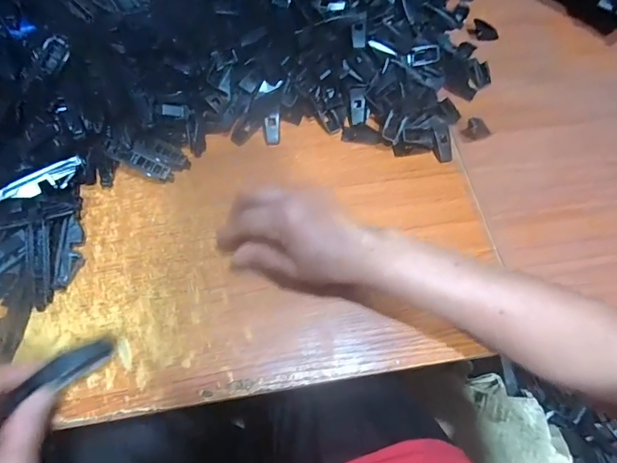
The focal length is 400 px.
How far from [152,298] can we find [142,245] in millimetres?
55

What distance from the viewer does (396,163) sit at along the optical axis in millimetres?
440

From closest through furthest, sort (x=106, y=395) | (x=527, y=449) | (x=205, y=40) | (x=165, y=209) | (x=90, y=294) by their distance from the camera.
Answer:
1. (x=106, y=395)
2. (x=90, y=294)
3. (x=165, y=209)
4. (x=205, y=40)
5. (x=527, y=449)

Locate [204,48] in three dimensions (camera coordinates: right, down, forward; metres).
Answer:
(-0.115, -0.201, 0.442)

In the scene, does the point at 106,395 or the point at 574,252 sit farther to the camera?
the point at 574,252

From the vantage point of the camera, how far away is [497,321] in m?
0.303

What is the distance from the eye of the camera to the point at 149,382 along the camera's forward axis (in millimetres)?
335

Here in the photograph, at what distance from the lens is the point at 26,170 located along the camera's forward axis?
14.04 inches

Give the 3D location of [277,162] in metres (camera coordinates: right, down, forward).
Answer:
(-0.033, -0.073, 0.430)

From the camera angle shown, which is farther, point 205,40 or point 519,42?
point 519,42

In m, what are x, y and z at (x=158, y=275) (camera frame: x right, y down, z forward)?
(-0.140, 0.041, 0.374)

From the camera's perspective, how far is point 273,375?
0.344m

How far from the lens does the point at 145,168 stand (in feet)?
1.330

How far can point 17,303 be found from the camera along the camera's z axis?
34.8 cm

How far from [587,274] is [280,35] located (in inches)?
16.09

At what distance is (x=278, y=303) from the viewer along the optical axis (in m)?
0.369

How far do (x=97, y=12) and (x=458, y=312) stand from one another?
1.499 ft

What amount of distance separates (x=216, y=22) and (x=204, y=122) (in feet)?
0.379

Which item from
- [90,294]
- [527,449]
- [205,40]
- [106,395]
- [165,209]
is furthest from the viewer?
[527,449]

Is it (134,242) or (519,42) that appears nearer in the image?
(134,242)

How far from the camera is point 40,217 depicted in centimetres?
35.6

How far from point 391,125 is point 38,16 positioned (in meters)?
0.406

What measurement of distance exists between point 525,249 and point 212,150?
1.147 feet
